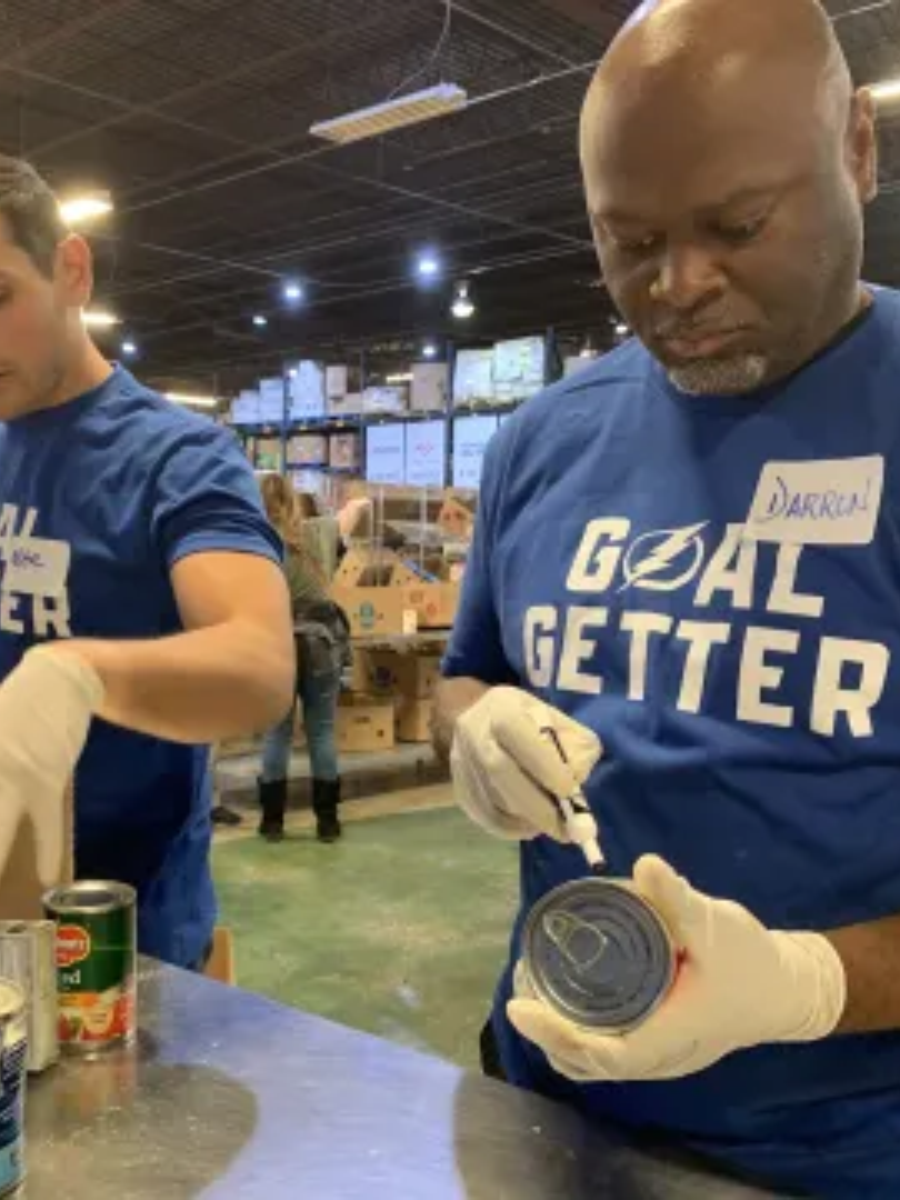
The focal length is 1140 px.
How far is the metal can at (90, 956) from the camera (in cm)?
105.7
